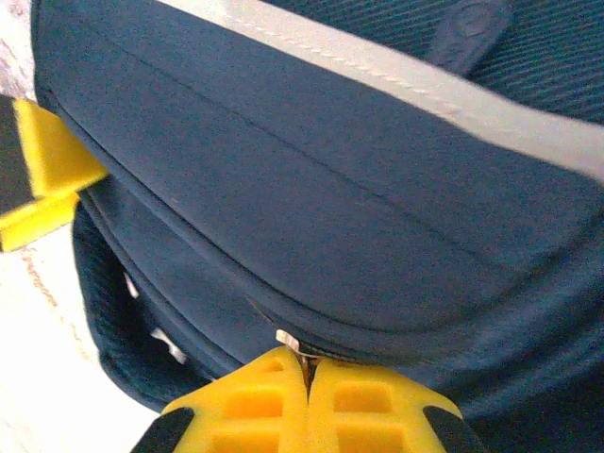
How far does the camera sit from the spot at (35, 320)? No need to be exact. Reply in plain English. It's about 279 mm away.
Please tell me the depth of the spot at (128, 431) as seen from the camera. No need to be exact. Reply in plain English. 231 mm.
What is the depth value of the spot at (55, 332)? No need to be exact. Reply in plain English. 268 mm or so.
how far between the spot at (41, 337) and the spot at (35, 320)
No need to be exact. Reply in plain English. Close to 14 mm.
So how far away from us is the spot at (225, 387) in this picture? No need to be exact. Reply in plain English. Roughly 71 mm from the viewpoint.
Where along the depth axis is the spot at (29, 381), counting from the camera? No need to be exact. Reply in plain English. It's roughly 279 mm from the lens.
